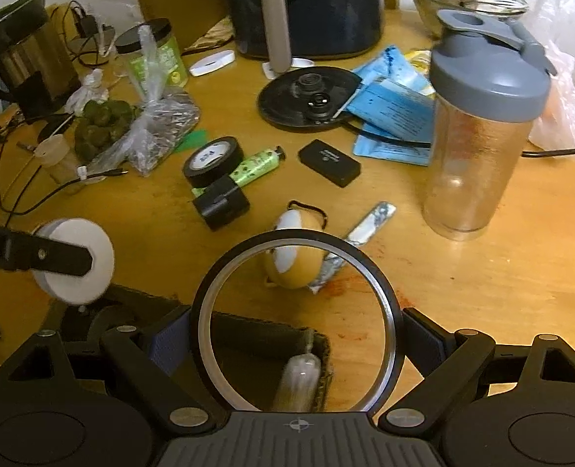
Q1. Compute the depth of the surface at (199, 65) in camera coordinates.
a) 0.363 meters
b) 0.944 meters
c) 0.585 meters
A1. c

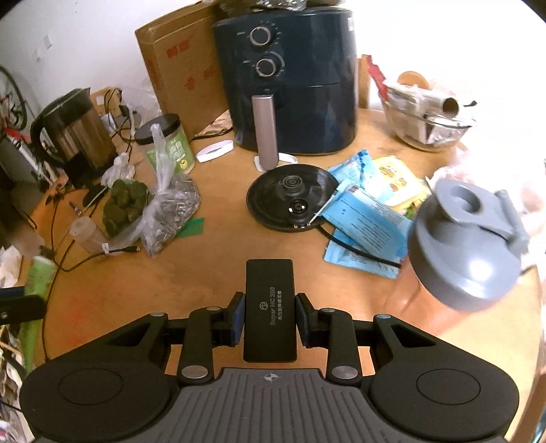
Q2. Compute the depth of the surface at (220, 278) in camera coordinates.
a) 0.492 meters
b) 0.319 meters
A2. b

